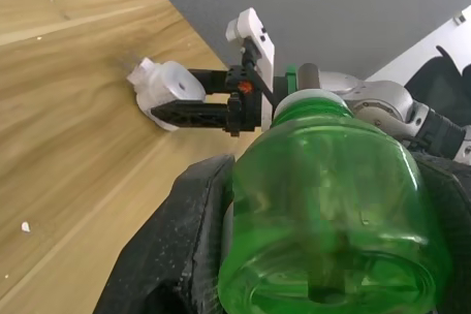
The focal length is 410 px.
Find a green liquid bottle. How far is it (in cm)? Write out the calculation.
Position in the image: (330, 210)
Edge pixels: (232, 204), (439, 232)
Apparent size = sqrt((439 - 232)**2 + (232 - 204)**2) = 209 px
Real size ~ 3.7 cm
Distance from the camera = focal length * real size / apparent size = 410 * 3.7 / 209 = 7.3 cm
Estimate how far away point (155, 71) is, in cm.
39.0
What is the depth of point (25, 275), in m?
0.239
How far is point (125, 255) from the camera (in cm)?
6.3
